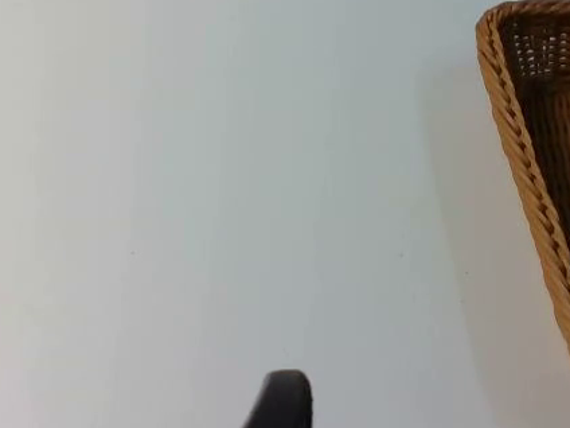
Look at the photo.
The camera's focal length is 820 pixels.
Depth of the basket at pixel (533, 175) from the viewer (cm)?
About 44.9 cm from the camera.
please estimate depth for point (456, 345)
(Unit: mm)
Depth: 451 mm.
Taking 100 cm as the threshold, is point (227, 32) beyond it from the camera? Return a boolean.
false
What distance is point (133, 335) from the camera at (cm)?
It's roughly 45.5 cm from the lens.
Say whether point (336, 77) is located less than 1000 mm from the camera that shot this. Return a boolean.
true
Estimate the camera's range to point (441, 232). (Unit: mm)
Estimated at 502 mm.
